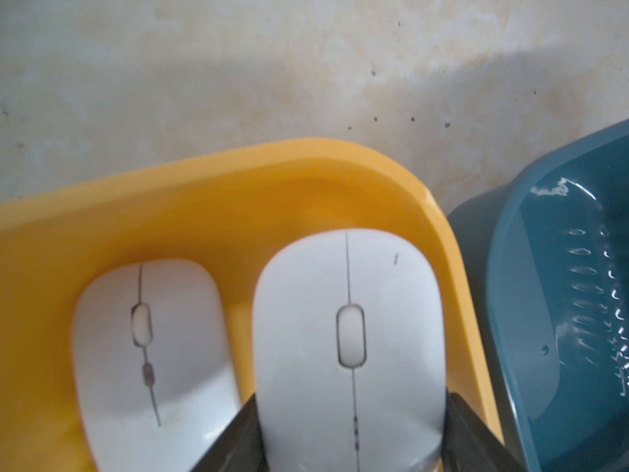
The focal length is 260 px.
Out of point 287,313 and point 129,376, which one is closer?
point 287,313

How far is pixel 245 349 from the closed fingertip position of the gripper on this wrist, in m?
0.061

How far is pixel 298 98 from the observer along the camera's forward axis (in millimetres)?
140

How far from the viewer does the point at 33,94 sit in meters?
0.127

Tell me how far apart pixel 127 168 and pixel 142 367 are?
3.16 inches

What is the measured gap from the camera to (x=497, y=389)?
0.273ft

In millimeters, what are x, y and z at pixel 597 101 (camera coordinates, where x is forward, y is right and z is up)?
(165, 198, 89)

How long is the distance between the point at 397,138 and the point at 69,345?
0.551 ft

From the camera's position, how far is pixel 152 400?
103 mm

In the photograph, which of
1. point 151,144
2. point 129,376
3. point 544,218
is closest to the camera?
point 129,376

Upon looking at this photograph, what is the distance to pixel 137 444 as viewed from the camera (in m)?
0.103

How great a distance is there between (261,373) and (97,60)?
0.469 ft

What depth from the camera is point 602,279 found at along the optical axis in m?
0.155

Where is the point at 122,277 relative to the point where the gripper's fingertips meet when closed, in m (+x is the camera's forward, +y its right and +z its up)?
(0.019, -0.085, 0.039)

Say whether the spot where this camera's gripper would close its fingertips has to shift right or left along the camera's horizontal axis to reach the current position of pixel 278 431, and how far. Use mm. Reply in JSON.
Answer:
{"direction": "left", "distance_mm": 21}

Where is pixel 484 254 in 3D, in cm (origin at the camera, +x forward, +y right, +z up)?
(8.9, 6.2, -0.6)

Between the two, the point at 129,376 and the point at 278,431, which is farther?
the point at 129,376

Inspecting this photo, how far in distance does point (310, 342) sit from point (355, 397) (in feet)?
0.056

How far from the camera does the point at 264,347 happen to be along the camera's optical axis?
6.9 cm

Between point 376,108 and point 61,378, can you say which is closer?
point 61,378

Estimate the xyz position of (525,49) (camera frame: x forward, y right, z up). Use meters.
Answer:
(0.157, 0.134, 0.111)

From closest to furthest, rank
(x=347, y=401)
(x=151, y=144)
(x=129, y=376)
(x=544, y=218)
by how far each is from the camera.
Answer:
(x=347, y=401) < (x=129, y=376) < (x=151, y=144) < (x=544, y=218)

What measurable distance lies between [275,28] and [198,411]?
0.165 m

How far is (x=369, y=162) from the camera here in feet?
0.257

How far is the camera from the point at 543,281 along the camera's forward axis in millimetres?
155

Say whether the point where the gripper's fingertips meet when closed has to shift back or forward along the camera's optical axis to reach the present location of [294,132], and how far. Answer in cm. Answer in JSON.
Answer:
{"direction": "forward", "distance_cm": 4.8}

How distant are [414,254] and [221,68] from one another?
0.411ft
